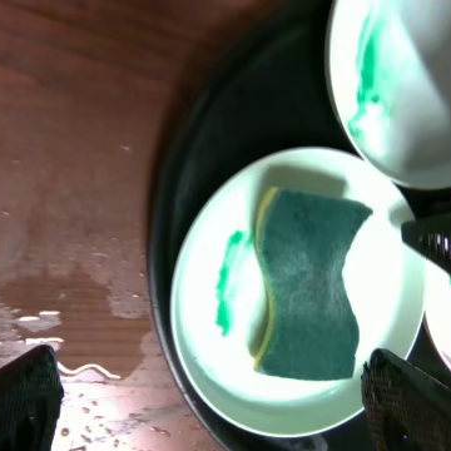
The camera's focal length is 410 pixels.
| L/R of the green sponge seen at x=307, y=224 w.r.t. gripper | Right |
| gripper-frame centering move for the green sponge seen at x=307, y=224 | Right 5.6 cm; down 3.2 cm |
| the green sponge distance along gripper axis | 14.3 cm |
